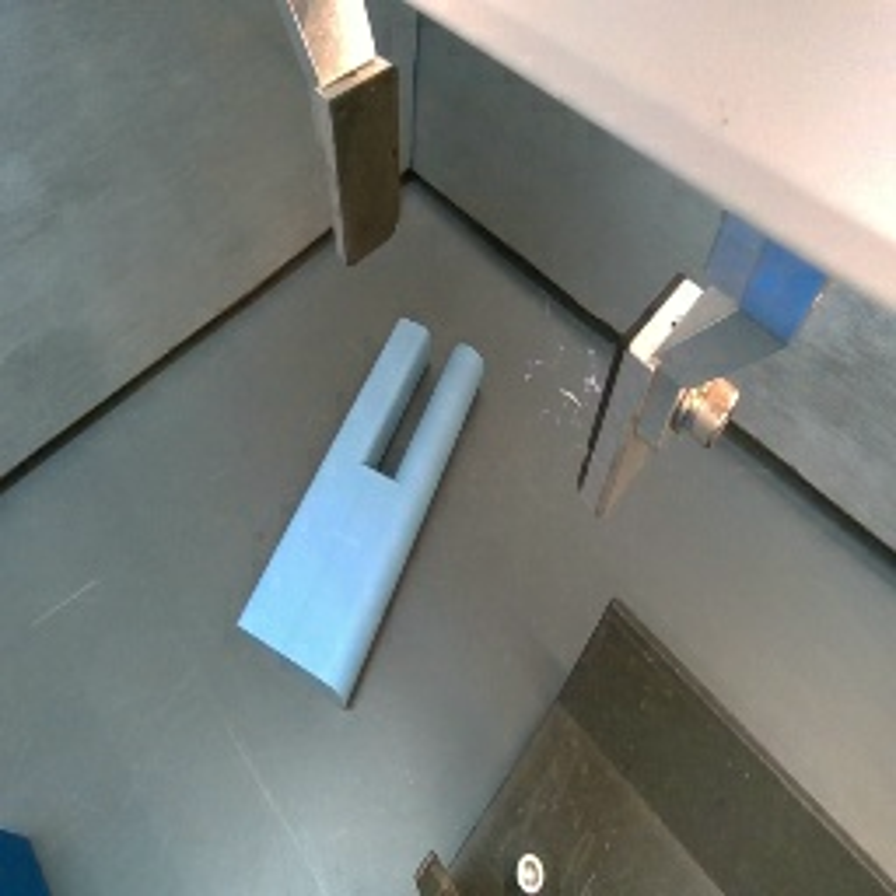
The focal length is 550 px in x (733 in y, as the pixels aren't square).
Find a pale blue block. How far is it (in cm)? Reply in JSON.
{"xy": [323, 600], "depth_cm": 23.0}
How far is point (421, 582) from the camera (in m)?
0.255
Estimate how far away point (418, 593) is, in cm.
25.2
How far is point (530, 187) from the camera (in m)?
0.341
